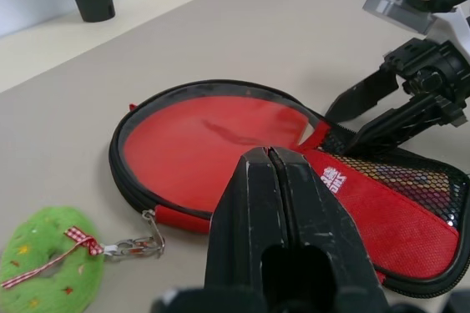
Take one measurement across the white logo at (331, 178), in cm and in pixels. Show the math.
True size ≈ 1.4 cm
Edges: (323, 173), (340, 185)
Apparent size = √((340 - 323)² + (185 - 173)²) = 21 px
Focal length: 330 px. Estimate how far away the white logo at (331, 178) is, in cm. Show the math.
Distance from the camera = focal length · true size / apparent size = 330 · 1.4 / 21 = 22.0 cm
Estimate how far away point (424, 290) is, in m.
0.172
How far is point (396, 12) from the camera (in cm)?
21.8
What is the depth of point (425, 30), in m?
0.226
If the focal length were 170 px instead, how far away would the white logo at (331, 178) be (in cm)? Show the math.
Distance from the camera = focal length · true size / apparent size = 170 · 1.4 / 21 = 11.3 cm
